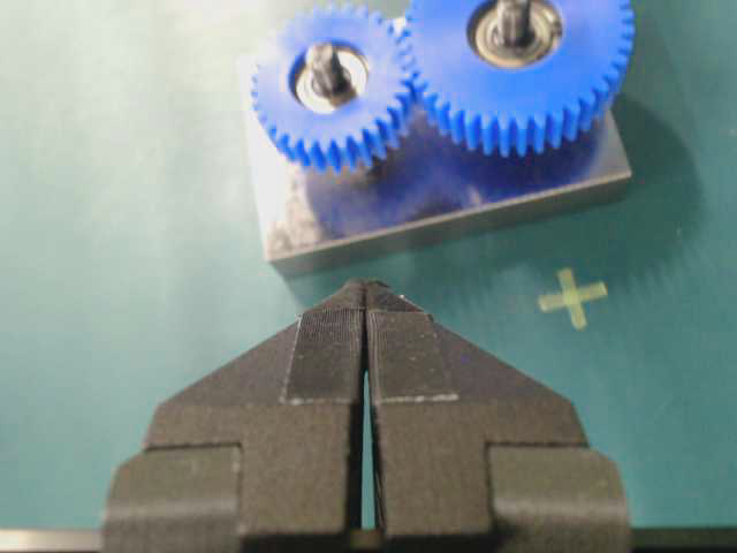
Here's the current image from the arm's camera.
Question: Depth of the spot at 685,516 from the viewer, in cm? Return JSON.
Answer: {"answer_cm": 26.5}

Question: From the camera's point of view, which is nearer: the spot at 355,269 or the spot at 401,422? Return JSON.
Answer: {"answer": "spot at 401,422"}

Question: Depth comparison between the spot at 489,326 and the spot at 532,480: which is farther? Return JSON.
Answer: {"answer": "spot at 489,326"}

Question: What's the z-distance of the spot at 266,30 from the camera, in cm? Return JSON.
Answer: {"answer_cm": 36.3}

